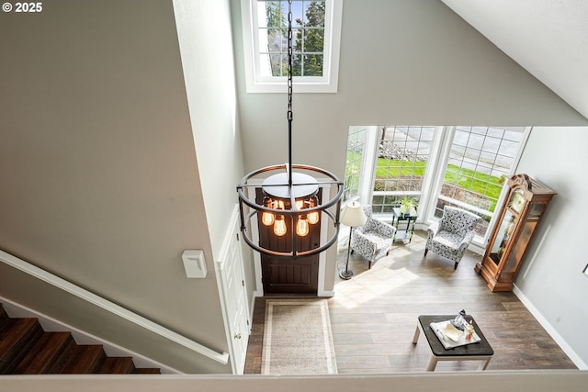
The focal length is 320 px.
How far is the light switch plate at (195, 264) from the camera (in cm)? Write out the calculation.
Edge pixels: (194, 249), (194, 278)
Real span ~ 22.0 cm
Span in pixels = 278 - 249 = 29 px
Distance from the camera = focal length * real span / span in pixels = 320 * 22.0 / 29 = 242.8 cm
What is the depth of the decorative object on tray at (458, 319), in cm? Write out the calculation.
Edge pixels: (465, 310), (452, 324)
Real span ~ 22.5 cm
Span in pixels = sqrt((465 - 452)**2 + (324 - 310)**2) = 19 px
Distance from the camera = focal length * real span / span in pixels = 320 * 22.5 / 19 = 378.9 cm
